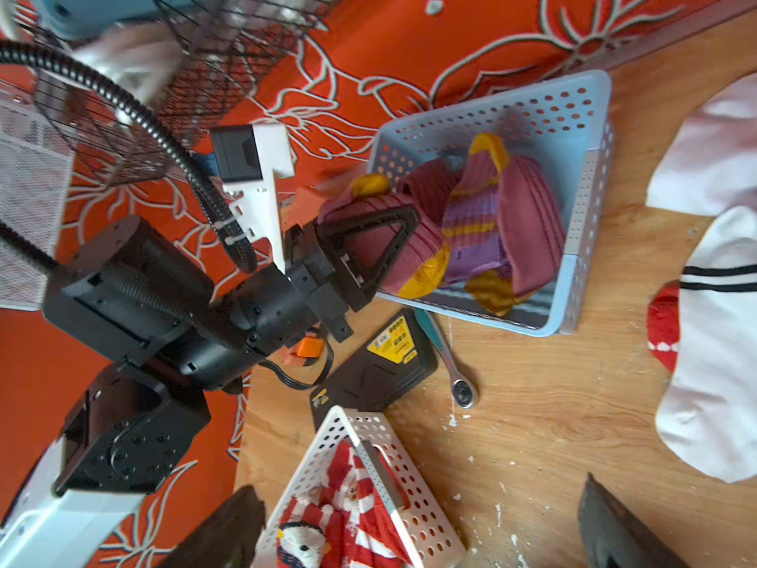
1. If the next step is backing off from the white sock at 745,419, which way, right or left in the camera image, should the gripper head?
left
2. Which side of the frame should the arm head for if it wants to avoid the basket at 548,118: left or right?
left
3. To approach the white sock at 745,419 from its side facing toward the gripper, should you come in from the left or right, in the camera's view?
left
